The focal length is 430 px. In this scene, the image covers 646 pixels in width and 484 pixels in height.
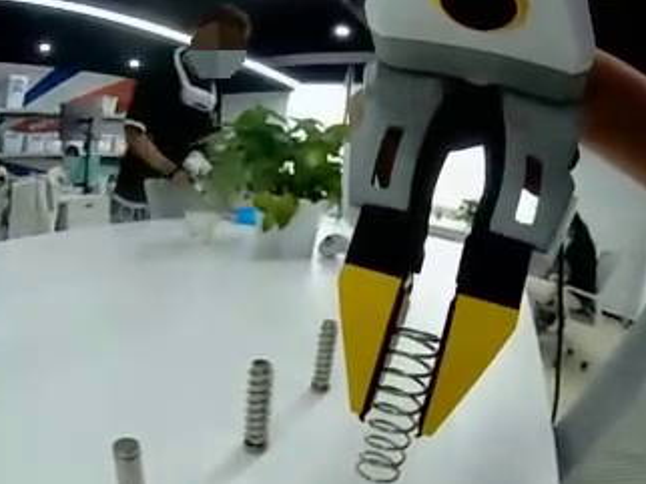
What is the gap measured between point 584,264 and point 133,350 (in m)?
3.633

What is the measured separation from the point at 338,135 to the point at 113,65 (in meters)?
4.840

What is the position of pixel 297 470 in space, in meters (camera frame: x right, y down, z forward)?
(-0.015, 0.130, 0.218)

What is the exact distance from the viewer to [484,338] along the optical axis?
0.393 feet

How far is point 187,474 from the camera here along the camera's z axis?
19.9 cm

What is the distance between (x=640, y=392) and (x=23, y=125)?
17.335 feet

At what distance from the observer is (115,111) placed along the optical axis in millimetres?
4494

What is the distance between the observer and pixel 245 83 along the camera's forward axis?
5639 millimetres

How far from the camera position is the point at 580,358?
3071 mm

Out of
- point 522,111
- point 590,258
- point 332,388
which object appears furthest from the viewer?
point 590,258

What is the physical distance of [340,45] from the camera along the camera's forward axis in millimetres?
4704

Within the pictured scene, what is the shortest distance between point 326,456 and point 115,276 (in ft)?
1.670

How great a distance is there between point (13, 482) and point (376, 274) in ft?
0.721

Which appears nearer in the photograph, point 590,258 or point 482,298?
point 482,298

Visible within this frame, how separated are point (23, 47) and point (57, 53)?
0.456m

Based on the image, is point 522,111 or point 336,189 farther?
point 336,189

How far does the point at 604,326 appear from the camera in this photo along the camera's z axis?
13.228 feet

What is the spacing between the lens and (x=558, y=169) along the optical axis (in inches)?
5.15

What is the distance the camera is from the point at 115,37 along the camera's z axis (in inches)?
170.84

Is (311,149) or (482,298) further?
(311,149)

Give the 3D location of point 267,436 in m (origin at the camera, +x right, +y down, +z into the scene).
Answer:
(-0.036, 0.123, 0.249)

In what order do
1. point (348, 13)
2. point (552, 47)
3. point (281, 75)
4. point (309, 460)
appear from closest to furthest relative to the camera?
point (552, 47) < point (309, 460) < point (348, 13) < point (281, 75)

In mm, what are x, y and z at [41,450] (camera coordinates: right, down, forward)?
(-173, 114, 192)
